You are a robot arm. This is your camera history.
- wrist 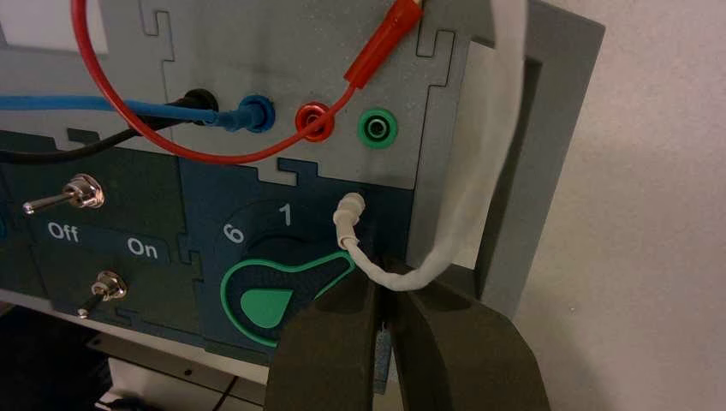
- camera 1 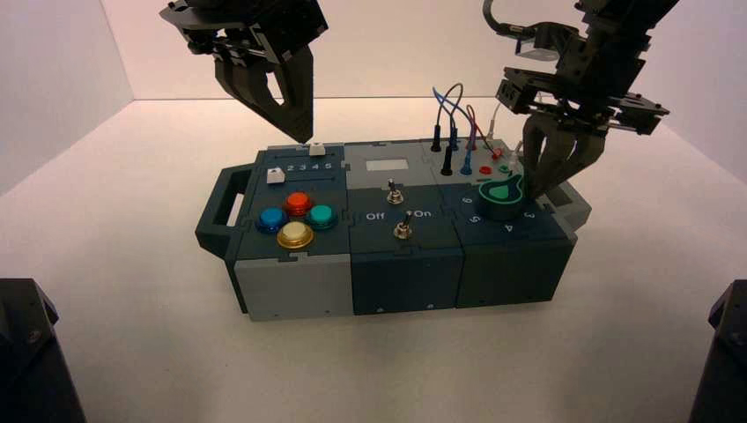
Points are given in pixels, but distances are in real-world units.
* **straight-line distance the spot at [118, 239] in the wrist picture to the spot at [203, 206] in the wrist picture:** 0.056m
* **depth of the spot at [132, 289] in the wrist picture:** 0.188m
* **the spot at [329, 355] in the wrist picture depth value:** 0.071m
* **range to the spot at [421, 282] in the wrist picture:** 0.105m
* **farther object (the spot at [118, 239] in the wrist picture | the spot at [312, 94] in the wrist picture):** the spot at [118, 239] in the wrist picture
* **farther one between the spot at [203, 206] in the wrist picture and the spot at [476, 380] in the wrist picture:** the spot at [203, 206] in the wrist picture
